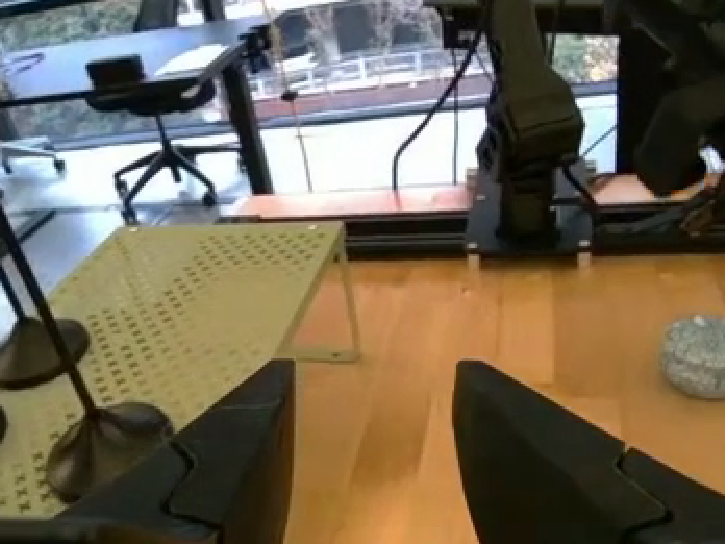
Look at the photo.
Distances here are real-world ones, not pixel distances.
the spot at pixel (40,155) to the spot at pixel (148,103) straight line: 157 centimeters
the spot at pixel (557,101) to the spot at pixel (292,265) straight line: 31 centimeters
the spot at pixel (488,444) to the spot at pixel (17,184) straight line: 409 centimeters
